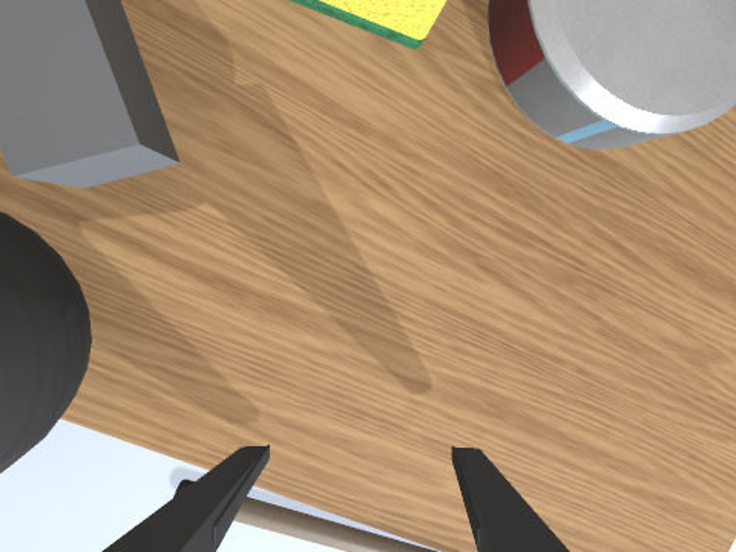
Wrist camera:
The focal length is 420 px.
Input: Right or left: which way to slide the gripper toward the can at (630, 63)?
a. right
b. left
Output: a.
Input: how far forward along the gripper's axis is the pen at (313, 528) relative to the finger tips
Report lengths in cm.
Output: 1.0 cm
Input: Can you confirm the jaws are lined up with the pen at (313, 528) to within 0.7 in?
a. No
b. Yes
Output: a.
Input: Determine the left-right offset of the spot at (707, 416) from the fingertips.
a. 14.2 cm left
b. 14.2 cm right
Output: b.
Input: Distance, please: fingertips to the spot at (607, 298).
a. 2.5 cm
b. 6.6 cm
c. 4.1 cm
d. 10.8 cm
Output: d.
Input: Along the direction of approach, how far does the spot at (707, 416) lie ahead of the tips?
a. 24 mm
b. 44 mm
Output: b.
